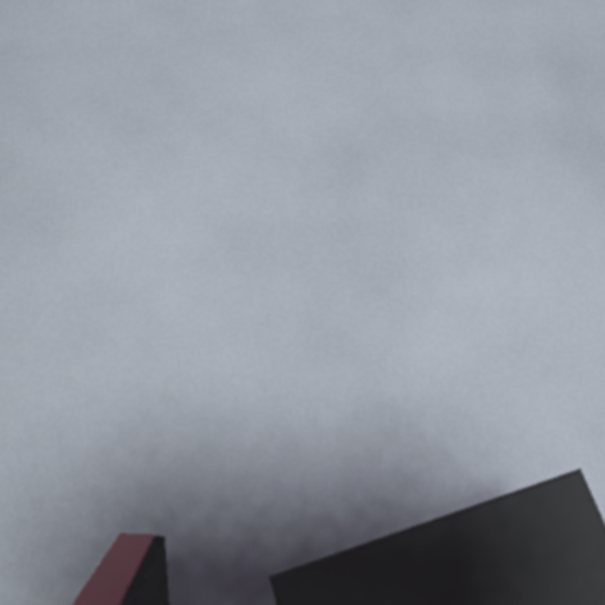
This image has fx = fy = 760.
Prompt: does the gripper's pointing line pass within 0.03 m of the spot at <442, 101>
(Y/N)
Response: N

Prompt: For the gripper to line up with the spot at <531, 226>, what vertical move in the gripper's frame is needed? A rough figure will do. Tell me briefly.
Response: Just 0.04 m up.

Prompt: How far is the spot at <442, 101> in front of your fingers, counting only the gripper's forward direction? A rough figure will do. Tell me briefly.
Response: About 0.10 m.

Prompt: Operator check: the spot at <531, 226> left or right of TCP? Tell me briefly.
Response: Right, that's it.

